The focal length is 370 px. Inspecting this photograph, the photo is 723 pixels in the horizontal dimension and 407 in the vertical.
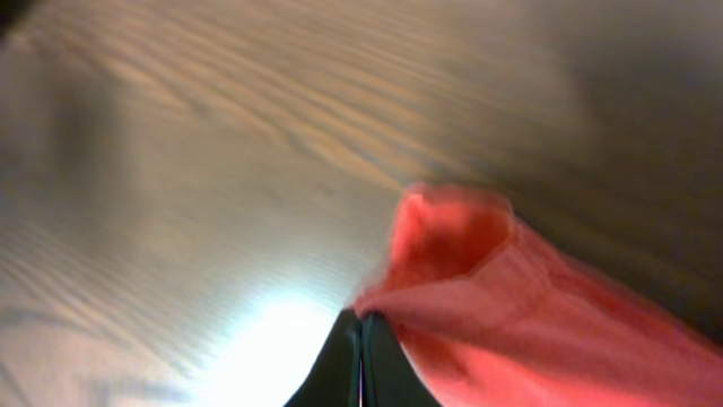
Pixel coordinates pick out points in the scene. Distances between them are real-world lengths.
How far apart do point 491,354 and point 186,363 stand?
8.25 inches

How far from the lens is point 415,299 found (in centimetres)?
23.9

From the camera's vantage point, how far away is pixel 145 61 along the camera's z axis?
300 mm

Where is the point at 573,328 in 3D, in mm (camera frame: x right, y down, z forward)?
(132, 78, 223)

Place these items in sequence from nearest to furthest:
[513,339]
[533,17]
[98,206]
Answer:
[513,339], [533,17], [98,206]

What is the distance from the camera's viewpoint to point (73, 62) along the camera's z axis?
12.27 inches

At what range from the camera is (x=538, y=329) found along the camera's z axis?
22.6 cm

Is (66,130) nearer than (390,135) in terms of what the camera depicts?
No

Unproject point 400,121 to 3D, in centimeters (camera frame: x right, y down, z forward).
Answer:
(3.0, -5.7, 26.0)

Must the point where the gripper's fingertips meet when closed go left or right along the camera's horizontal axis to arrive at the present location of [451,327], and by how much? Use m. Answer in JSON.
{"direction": "right", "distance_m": 0.060}

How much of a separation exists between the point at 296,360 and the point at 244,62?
22.4 centimetres

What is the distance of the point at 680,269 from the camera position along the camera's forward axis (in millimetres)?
221

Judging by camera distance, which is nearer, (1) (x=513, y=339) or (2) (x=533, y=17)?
(1) (x=513, y=339)

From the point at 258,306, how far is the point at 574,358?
206 millimetres

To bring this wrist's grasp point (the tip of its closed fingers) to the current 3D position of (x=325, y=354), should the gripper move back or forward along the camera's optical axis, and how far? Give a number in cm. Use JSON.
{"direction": "back", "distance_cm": 2.6}

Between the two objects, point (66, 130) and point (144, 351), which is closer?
point (144, 351)

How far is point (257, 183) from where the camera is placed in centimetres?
27.0

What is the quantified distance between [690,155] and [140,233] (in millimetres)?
384

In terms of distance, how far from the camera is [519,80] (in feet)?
0.823

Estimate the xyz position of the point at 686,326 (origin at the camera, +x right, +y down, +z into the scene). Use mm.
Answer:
(195, 74, 216)

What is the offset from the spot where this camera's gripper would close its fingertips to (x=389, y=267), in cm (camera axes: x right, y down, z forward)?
(2.1, 0.9, 15.2)

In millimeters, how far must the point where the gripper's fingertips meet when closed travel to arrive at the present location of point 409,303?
151

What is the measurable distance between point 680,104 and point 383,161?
0.637 feet

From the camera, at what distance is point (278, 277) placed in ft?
0.847

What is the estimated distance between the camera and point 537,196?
0.239 meters

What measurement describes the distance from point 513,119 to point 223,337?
25.2 cm

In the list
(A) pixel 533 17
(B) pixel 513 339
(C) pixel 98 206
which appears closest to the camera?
(B) pixel 513 339
